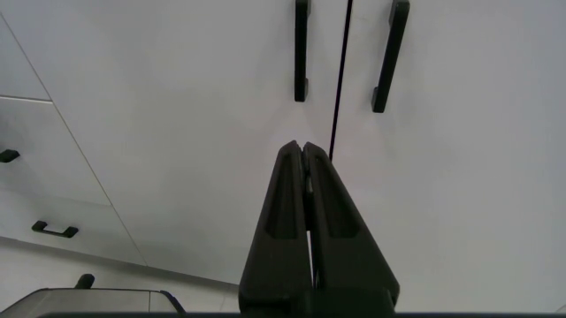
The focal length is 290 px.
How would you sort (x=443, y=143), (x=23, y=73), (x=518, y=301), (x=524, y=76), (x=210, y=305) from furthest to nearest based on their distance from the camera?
(x=210, y=305), (x=518, y=301), (x=23, y=73), (x=443, y=143), (x=524, y=76)

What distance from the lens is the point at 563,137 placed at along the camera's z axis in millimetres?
285

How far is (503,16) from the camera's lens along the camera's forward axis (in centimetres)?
23.3

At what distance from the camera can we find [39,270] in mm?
772

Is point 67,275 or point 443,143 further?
point 67,275

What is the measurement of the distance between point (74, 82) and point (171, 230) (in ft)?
0.971

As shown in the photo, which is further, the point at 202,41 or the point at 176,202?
the point at 176,202

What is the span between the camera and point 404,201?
0.380 m

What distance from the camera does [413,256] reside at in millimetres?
447

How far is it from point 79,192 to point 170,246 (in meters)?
0.196

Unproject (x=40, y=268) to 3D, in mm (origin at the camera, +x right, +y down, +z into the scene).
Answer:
(-653, 290, 777)

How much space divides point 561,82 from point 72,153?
0.623 metres

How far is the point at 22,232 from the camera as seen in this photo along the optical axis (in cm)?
69.3

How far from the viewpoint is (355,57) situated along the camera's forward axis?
277 millimetres

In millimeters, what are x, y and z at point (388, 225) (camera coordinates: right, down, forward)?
(153, 93, 414)

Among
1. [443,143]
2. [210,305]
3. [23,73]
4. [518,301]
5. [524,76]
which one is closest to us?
[524,76]

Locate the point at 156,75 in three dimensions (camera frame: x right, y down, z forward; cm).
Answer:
(-14.5, -9.9, 33.3)

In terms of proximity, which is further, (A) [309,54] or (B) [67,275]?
(B) [67,275]

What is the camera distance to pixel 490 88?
0.885 feet

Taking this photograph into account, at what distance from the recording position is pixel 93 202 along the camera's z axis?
1.777 ft

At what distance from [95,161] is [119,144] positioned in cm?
7.6

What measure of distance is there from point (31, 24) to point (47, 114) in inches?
5.39

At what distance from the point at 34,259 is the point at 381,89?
99.9 centimetres
